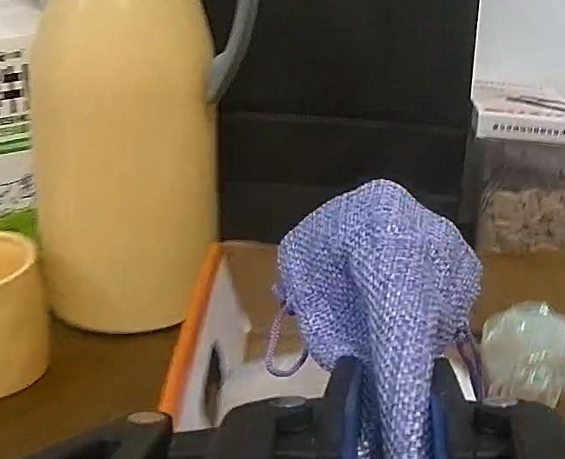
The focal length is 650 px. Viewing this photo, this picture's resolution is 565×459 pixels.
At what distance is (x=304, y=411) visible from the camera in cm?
10.5

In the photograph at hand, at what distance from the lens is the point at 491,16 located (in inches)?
24.03

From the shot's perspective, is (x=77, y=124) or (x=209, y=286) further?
(x=77, y=124)

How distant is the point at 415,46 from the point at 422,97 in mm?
44

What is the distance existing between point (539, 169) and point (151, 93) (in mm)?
333

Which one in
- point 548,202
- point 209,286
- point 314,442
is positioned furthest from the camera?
point 548,202

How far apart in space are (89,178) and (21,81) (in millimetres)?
153

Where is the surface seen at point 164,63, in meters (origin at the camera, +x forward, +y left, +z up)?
(0.408, 0.078, 0.106)

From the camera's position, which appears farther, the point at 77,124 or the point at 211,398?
the point at 77,124

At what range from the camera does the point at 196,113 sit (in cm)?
43.5

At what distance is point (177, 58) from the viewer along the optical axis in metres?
0.41

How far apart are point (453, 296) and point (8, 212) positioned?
47.3 cm

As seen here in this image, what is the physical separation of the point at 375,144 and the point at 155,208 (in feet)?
0.70

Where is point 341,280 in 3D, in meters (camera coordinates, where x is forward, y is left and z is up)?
(0.169, -0.015, -0.013)

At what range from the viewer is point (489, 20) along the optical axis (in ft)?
2.01

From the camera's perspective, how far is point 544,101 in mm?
542

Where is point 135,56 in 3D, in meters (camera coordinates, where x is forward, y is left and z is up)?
(0.399, 0.097, 0.109)

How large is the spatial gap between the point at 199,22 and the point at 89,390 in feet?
0.83

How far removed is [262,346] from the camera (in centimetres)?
44.0

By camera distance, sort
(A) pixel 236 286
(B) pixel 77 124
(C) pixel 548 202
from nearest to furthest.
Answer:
(B) pixel 77 124 → (A) pixel 236 286 → (C) pixel 548 202

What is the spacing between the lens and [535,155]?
518mm

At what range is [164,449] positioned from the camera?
0.09 metres

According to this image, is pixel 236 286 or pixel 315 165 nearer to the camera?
pixel 236 286
